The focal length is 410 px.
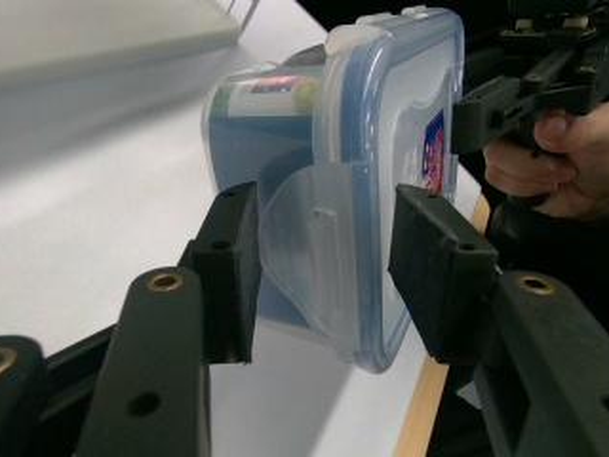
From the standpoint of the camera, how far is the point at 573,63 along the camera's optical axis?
7.86 inches

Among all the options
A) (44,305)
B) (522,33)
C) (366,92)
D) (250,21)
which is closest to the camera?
(366,92)

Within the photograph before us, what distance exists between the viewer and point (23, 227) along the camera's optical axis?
172mm

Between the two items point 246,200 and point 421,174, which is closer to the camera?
point 246,200

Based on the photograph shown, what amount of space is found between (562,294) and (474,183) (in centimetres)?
43.7

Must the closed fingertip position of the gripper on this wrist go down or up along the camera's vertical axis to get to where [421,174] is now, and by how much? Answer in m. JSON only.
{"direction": "up", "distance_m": 0.023}

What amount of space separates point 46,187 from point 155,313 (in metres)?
0.16

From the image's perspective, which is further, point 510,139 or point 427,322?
point 510,139

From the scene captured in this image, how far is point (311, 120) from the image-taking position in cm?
11.9

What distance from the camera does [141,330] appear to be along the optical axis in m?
0.06

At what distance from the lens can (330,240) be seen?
12.4 centimetres

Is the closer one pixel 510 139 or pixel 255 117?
pixel 255 117

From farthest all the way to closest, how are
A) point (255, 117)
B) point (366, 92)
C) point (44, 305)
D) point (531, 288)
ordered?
point (44, 305) > point (255, 117) > point (366, 92) > point (531, 288)

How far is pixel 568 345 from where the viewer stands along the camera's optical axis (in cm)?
6.1

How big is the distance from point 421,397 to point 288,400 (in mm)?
95

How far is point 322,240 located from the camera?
0.13 meters

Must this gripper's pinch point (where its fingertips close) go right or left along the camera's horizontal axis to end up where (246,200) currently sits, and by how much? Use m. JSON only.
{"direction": "left", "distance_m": 0.023}

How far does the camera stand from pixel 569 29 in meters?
0.21

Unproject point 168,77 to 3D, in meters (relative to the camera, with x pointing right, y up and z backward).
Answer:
(-0.093, 0.103, -0.279)

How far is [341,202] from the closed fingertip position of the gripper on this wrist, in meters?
0.01

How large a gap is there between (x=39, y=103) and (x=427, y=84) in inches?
7.55

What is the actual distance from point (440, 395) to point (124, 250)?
0.678ft

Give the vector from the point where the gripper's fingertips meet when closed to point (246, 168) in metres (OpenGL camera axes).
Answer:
(-0.028, 0.022, -0.029)

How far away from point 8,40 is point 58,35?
0.03 meters

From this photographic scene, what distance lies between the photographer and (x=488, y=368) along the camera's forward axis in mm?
79

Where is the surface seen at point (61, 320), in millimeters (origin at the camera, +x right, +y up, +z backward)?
(-96, -36, -161)

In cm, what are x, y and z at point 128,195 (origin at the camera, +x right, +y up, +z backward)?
(-9.0, 1.7, -21.0)
